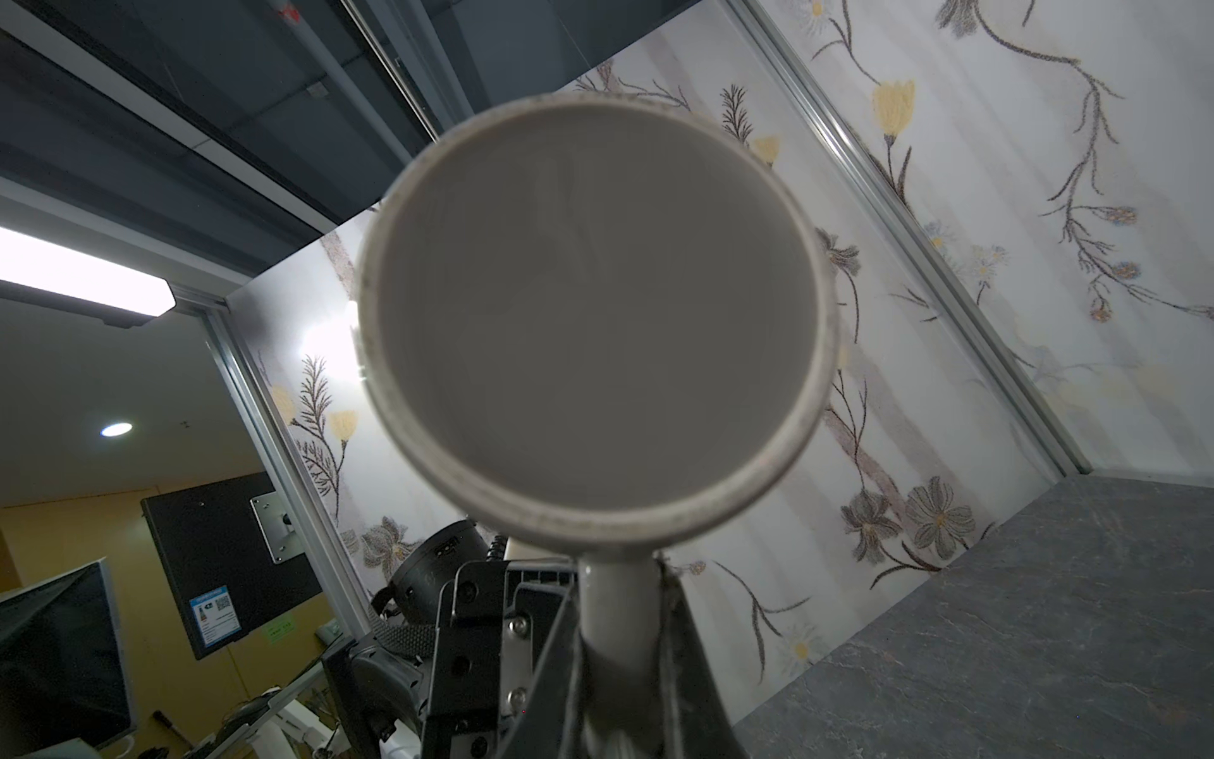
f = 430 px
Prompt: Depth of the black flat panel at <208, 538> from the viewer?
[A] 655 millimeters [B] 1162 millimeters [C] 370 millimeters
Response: [A] 655 millimeters

